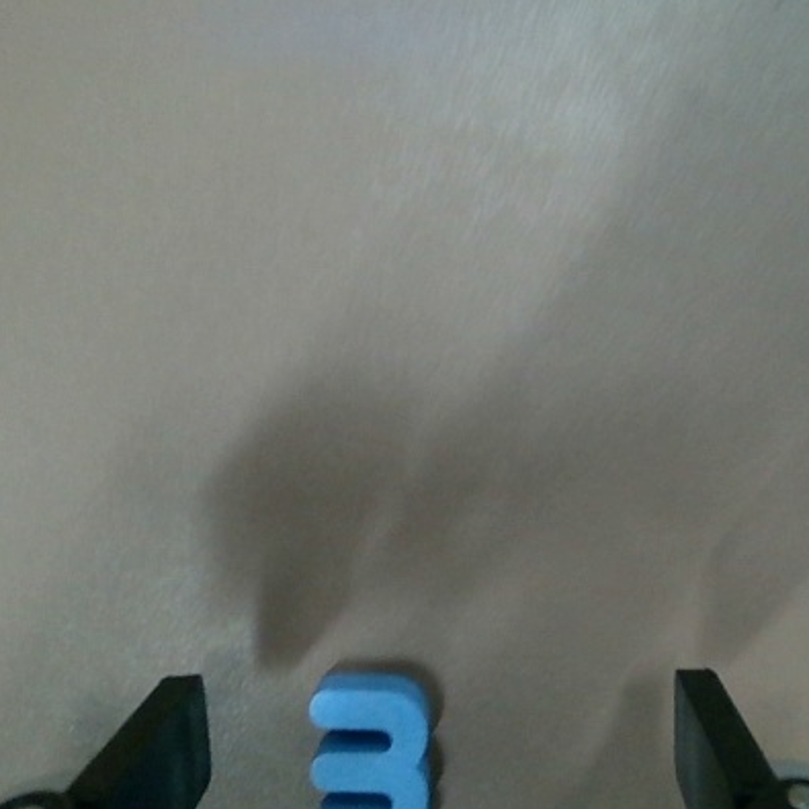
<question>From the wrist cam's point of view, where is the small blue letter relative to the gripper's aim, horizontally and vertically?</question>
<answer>Move the gripper 0.015 m to the left and 0.017 m down.</answer>
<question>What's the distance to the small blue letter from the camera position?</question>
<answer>The small blue letter sits about 0.162 m away.</answer>
